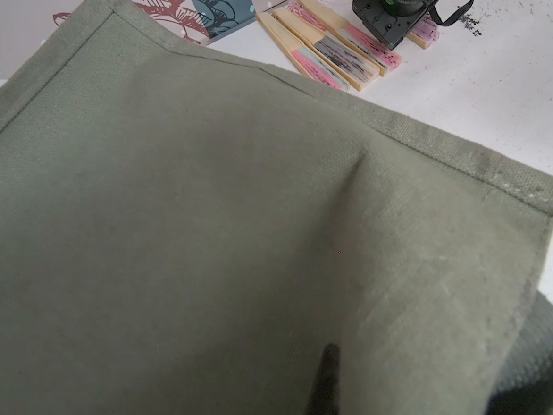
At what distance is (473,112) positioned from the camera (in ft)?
1.122

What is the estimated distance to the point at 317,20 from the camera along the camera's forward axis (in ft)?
1.489

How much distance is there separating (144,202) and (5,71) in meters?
0.435

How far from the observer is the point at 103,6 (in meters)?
0.225

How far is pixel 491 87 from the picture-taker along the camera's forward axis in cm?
34.8

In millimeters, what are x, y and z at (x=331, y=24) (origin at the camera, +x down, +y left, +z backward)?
(-252, -82, -442)

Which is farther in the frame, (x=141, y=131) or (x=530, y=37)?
(x=530, y=37)

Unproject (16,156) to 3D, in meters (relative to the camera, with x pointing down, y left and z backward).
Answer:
(-0.027, 0.133, -0.199)

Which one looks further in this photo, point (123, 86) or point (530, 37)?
point (530, 37)

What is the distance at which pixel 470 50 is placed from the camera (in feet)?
1.240

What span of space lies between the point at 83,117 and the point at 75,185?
4.0cm

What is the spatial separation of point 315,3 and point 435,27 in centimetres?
18.8

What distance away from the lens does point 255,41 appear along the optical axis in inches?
18.64

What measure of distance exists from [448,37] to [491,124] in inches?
5.94

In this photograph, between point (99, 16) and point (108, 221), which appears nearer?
point (108, 221)

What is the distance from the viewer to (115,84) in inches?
8.29

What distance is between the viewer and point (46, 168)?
7.69 inches

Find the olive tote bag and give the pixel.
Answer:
(186, 244)
